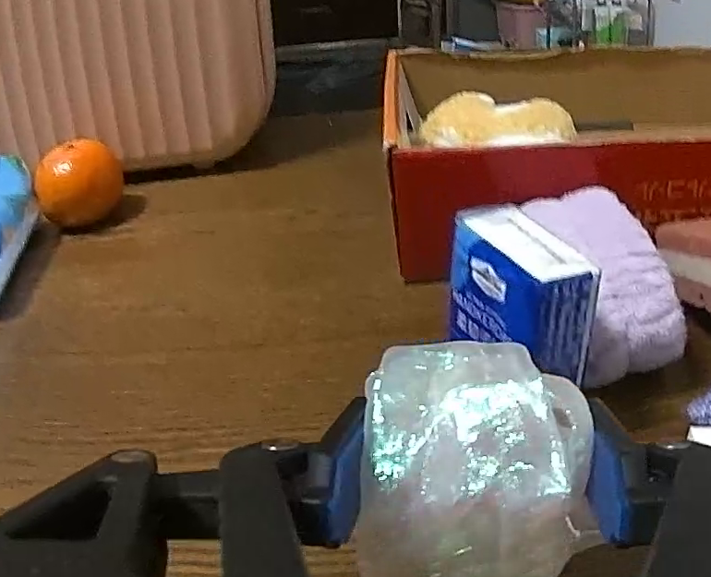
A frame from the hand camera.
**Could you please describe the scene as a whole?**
A gripper with dark arms and blue pads holds a translucent, iridescent object over a brown wooden surface. A blue and white carton, a soft lilac item and an open red box lie towards the right, while an orange fruit and a ribbed pink case are on the left. Further household items are partly visible in the background.

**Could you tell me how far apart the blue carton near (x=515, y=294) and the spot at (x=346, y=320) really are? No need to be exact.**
130 millimetres.

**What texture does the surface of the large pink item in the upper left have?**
It has a ribbed surface with vertical grooves.

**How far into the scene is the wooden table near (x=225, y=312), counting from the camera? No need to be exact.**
337 millimetres.

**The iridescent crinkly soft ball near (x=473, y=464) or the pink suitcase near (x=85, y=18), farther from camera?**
The pink suitcase.

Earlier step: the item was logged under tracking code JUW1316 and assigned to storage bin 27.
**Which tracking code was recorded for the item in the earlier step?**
JUW1316

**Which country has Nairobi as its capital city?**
Kenya

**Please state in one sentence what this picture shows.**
The picture shows a gripper holding a shiny, translucent object above a brown wooden surface on which various items are placed.

